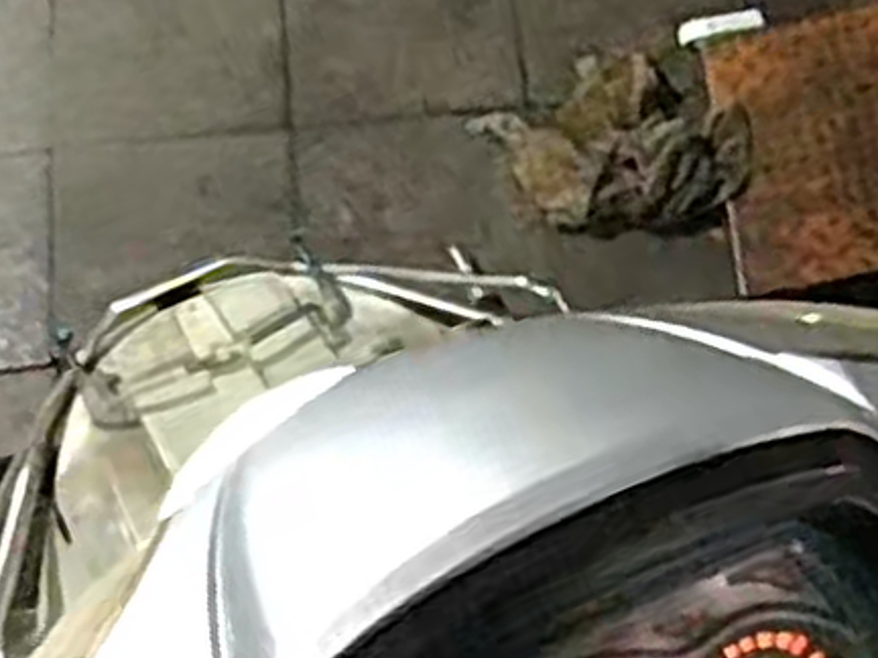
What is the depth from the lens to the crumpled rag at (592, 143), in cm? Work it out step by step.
Edges: (466, 129), (749, 121)
True size parallel to the image plane ≈ 33.7 cm
Apparent size = √((749 - 466)² + (129 - 121)²) = 283 px
Focal length ≈ 1380 px
Depth = focal length × true size / apparent size = 1380 × 33.7 / 283 = 164.3 cm
